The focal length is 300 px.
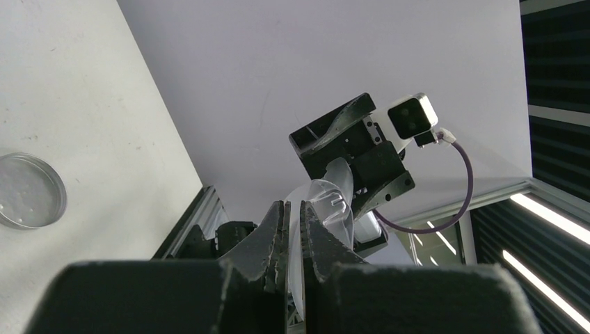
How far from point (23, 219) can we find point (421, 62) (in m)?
0.863

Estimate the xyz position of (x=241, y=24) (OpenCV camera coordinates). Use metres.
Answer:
(-0.142, -0.359, 0.744)

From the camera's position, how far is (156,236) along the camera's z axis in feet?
1.723

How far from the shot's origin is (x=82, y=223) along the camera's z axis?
0.381m

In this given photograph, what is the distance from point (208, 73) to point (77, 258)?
554mm

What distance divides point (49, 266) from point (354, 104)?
1.226 ft

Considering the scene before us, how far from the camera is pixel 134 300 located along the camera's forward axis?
0.099ft

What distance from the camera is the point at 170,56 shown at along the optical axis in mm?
757

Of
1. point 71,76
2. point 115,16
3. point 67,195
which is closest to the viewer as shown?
point 67,195

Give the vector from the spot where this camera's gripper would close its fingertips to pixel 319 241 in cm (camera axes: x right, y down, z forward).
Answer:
(0.8, 0.3, -5.9)

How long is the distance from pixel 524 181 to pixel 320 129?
3.141 feet

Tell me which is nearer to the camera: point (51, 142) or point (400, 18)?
point (51, 142)

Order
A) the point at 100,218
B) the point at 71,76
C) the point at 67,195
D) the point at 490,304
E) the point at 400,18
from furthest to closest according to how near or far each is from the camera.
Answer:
the point at 400,18, the point at 71,76, the point at 100,218, the point at 67,195, the point at 490,304

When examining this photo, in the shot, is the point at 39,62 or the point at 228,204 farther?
the point at 228,204

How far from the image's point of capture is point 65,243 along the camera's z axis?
0.348 meters

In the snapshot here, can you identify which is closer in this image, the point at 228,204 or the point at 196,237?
the point at 196,237

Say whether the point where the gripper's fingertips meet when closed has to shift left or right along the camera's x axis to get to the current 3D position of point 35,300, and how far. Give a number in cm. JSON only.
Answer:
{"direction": "left", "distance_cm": 25.9}

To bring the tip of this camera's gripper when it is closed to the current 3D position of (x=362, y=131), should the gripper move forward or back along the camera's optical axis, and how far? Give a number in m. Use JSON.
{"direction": "forward", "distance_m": 0.200}

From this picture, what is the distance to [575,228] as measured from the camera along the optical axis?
79.1 cm

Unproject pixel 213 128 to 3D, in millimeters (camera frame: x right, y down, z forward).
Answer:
(-236, -115, 835)

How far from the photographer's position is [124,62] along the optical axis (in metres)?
0.614

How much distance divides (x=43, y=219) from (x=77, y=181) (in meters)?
0.079

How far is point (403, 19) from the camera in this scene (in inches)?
30.09

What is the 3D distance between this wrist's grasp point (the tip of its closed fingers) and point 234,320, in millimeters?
115

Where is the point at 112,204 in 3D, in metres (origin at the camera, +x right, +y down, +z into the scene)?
(-0.277, 0.052, 0.444)

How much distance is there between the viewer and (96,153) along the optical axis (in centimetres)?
44.8

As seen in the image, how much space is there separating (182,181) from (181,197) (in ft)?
0.170
